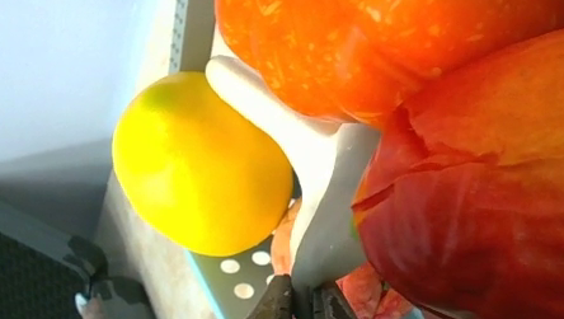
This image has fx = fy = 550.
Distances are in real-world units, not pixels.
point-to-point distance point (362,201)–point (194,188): 0.11 m
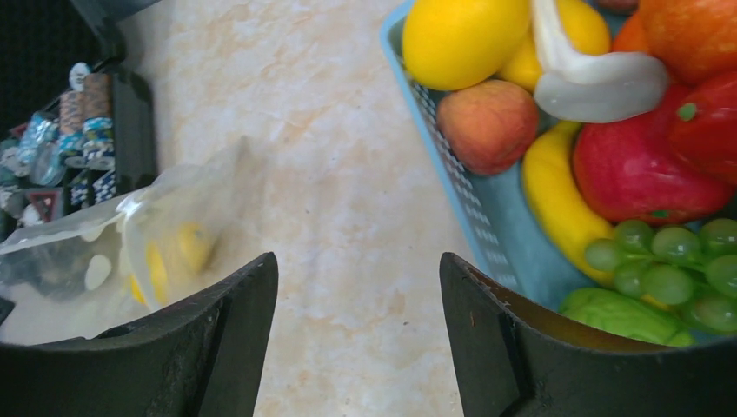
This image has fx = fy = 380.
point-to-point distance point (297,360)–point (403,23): 0.29 m
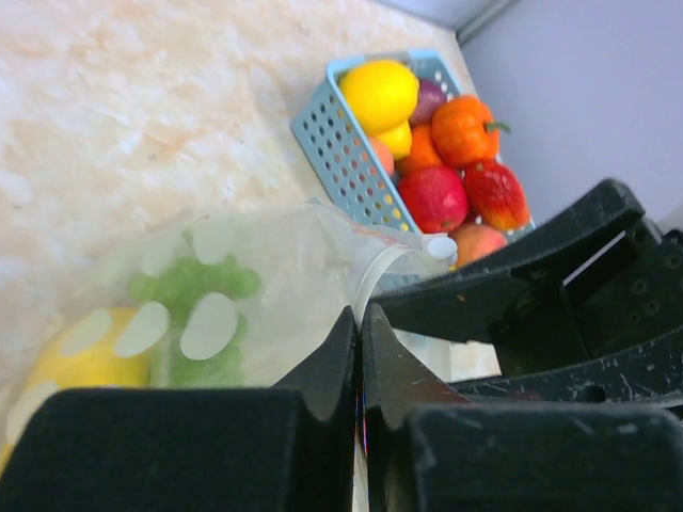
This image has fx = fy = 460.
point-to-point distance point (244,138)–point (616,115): 0.55 m
